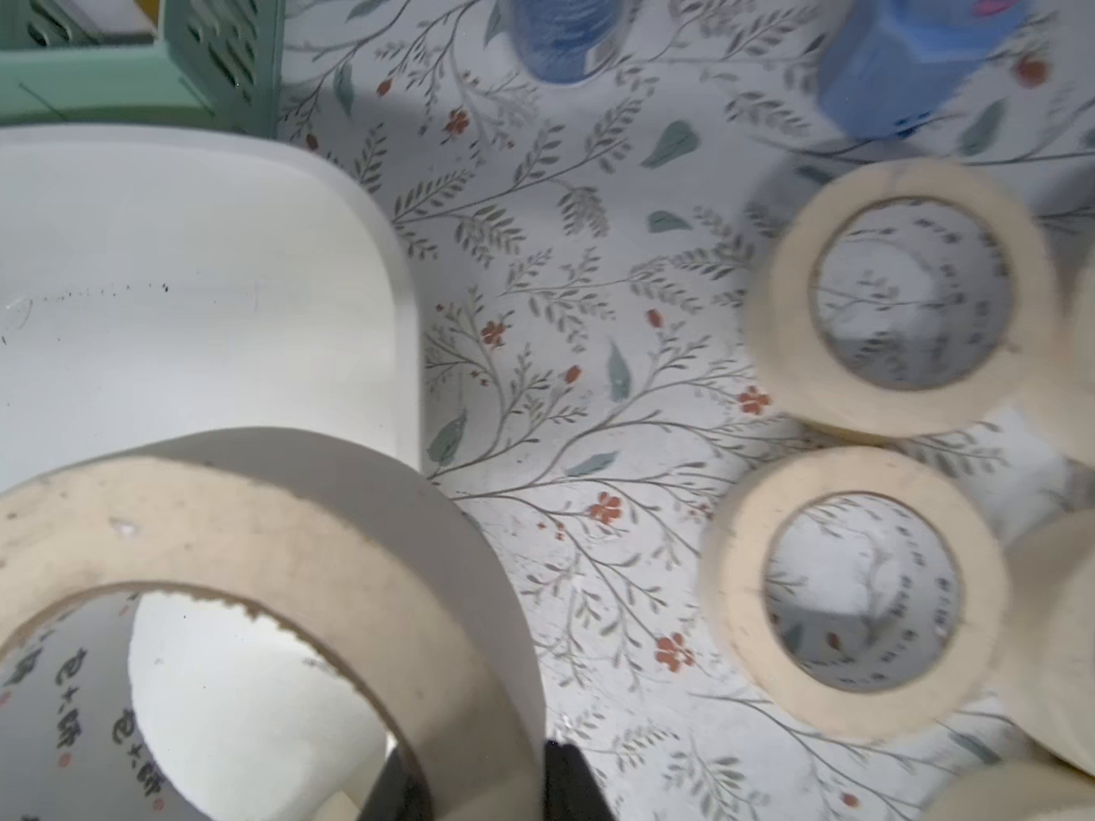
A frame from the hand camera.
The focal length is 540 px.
For a 5.2 cm opening, is the cream-beige masking-tape roll at x=851, y=558 narrow enough? Answer yes or no.
no
